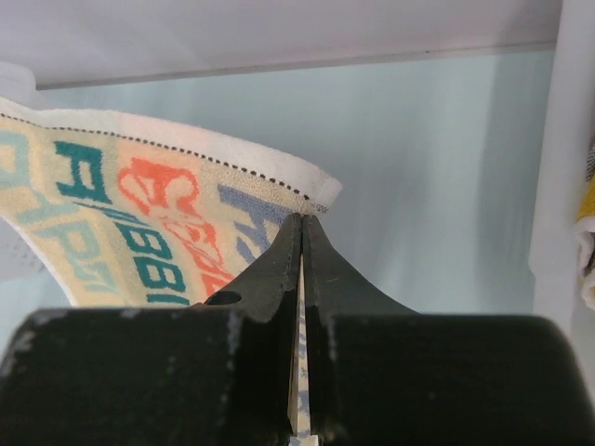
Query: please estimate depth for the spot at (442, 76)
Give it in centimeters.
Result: about 29.7 cm
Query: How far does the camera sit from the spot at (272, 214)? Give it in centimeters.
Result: about 16.0 cm
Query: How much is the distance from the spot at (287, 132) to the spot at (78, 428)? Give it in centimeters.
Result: about 34.7 cm
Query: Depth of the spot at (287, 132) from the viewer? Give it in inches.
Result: about 14.3 in
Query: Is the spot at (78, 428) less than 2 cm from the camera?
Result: no
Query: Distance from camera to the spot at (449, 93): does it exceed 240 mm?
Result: yes
